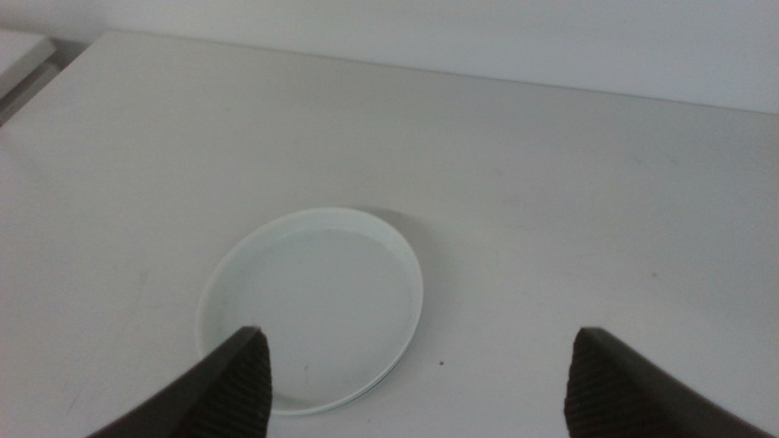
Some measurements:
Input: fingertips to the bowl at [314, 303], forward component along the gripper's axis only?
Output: 0.323 m
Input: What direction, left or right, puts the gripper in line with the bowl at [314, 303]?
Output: left
